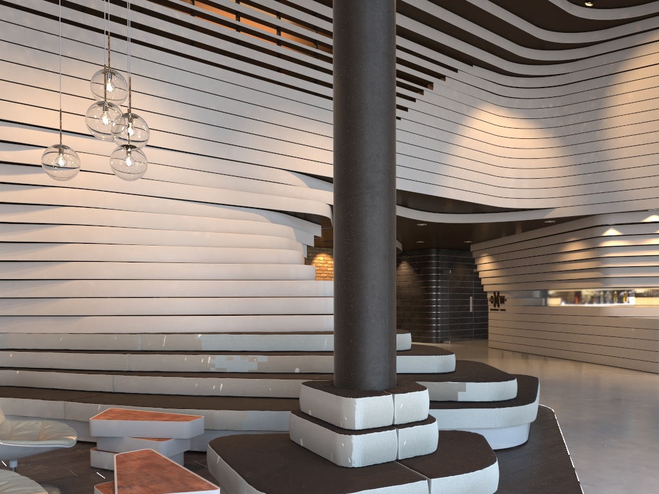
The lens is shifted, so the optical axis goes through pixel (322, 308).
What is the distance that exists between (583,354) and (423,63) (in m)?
6.32

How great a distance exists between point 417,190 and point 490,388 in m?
4.77

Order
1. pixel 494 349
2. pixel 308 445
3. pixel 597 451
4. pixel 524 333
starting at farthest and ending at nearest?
pixel 494 349 → pixel 524 333 → pixel 597 451 → pixel 308 445

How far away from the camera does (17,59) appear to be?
5235 millimetres

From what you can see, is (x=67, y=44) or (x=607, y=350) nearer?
(x=67, y=44)

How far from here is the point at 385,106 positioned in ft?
10.7

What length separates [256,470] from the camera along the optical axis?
290cm

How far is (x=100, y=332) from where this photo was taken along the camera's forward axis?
5.63m

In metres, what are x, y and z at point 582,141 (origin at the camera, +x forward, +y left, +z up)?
(9.91, -4.54, 2.91)

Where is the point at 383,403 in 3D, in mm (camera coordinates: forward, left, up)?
(3055, -325, -513)

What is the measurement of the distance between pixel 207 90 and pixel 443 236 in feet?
26.0

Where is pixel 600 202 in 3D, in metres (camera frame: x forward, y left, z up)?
(9.74, -4.77, 1.82)

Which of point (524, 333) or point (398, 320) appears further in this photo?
point (398, 320)

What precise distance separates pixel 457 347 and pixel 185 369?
413 inches

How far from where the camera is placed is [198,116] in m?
6.40

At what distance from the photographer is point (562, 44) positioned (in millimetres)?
9701

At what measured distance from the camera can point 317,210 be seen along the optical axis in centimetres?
738

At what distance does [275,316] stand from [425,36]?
5.52m

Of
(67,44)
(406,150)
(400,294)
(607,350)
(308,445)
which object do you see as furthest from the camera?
(400,294)

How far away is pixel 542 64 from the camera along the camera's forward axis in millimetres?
10058

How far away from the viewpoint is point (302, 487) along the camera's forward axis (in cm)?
263

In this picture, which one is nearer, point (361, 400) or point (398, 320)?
point (361, 400)

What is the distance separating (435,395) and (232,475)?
89.1 inches
